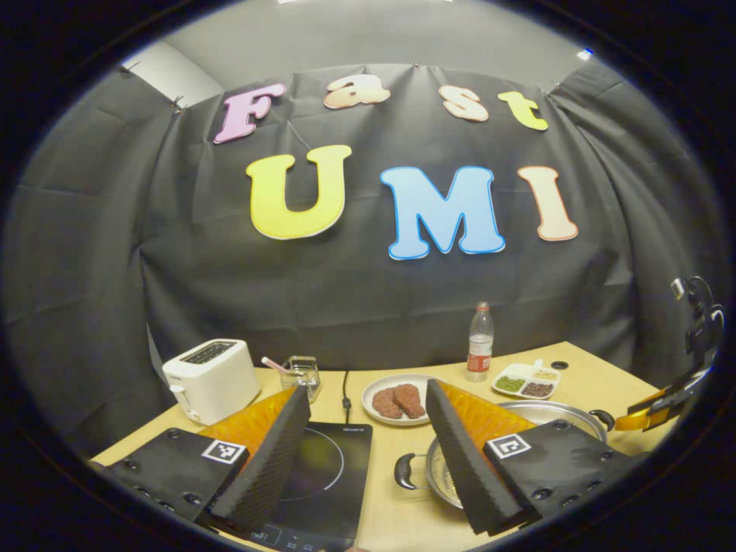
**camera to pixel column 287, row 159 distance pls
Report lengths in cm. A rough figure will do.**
68 centimetres.

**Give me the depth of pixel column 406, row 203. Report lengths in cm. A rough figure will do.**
68 centimetres.

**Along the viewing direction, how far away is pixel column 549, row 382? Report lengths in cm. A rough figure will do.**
41 centimetres.

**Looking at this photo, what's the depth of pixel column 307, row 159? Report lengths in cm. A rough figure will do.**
69 centimetres.

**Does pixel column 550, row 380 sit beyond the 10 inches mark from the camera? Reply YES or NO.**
YES.

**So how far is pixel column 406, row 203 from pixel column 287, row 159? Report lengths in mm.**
417 millimetres.

